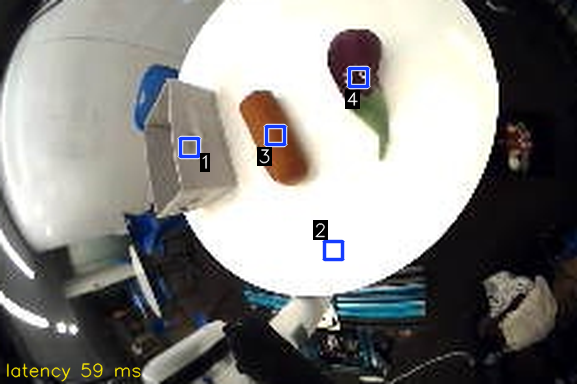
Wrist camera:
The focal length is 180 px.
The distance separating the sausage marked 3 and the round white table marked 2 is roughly 9.9 inches.
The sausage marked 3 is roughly 2.9 inches across.
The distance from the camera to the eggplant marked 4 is 9.7 inches.
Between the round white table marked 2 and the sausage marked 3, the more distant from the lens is the round white table.
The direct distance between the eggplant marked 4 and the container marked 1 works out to 15.3 inches.
